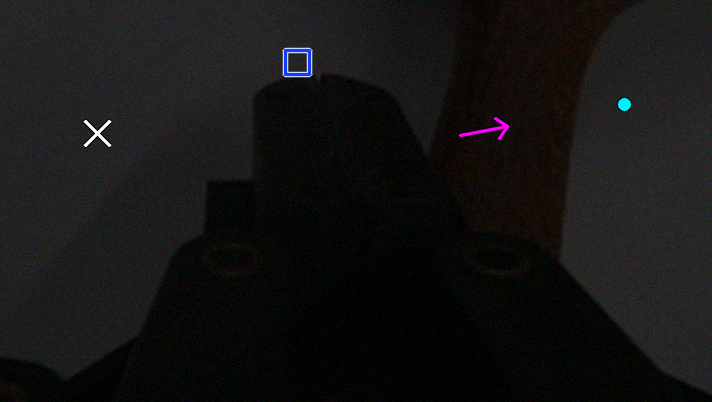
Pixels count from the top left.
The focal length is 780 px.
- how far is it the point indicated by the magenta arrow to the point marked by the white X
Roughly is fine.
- It's about 59 millimetres.
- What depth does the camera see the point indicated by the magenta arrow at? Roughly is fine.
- The depth is 99 millimetres.
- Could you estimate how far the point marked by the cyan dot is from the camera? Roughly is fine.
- It's 138 millimetres away.
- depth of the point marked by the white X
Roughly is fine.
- 112 millimetres.
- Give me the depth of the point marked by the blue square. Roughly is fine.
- Estimated at 123 millimetres.
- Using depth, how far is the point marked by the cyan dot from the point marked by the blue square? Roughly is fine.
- About 58 millimetres apart.
